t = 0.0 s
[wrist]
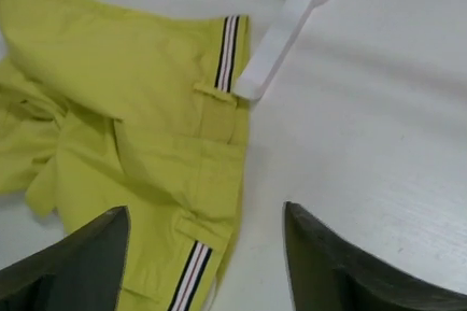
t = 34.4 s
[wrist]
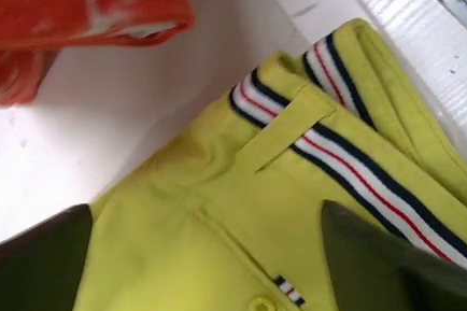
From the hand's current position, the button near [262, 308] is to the right.
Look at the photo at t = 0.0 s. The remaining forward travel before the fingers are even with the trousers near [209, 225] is 12cm.
